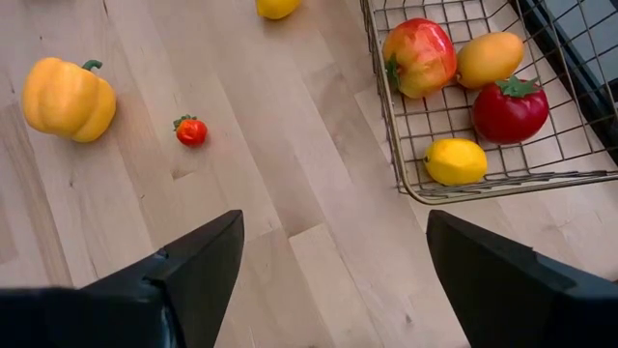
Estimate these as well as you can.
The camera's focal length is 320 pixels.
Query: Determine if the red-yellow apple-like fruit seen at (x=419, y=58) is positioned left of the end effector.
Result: No
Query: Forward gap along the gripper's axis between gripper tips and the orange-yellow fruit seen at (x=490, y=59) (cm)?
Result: 26.4 centimeters
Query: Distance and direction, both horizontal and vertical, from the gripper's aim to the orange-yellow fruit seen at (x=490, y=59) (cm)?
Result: Right by 18.5 centimeters and up by 5.2 centimeters
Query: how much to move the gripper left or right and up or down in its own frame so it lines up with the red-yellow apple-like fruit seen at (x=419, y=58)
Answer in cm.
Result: Right by 10.1 centimeters and up by 5.3 centimeters
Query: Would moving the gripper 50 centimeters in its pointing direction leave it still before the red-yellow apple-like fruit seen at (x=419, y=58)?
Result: No
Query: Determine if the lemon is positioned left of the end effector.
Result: No
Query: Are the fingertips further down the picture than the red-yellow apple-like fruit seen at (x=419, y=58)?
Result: Yes
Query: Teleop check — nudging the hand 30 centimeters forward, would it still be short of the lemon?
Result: No
